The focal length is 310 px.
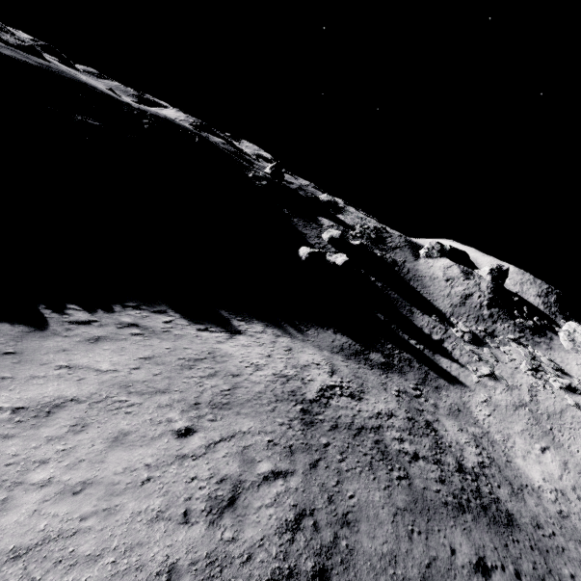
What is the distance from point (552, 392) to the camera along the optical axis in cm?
3134

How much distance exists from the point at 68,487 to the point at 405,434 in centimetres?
1630

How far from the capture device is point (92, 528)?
7.15 m

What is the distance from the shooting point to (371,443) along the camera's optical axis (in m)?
15.2

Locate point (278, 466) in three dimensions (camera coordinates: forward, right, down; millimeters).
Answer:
(11127, -418, 6386)

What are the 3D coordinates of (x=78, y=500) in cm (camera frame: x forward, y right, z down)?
(752, -522, 519)

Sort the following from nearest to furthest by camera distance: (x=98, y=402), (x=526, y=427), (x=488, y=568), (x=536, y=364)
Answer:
(x=98, y=402) < (x=488, y=568) < (x=526, y=427) < (x=536, y=364)

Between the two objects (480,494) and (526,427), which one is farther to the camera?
(526,427)

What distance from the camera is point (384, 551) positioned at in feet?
33.4

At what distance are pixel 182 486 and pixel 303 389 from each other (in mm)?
8502

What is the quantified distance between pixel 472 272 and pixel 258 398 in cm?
4456

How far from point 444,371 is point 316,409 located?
2051cm

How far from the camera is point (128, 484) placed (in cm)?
834

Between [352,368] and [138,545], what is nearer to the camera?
[138,545]

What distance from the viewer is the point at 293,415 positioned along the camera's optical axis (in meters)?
14.1

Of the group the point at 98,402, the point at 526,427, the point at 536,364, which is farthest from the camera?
the point at 536,364

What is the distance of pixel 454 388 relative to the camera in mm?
28888

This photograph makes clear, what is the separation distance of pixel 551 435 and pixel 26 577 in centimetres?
3545

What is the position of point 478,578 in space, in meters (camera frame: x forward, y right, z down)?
(11.28, 6.82, 10.47)

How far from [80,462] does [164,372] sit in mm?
4726

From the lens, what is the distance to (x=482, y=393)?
29461 mm

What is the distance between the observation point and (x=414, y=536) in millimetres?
11408

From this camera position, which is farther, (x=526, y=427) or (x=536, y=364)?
(x=536, y=364)
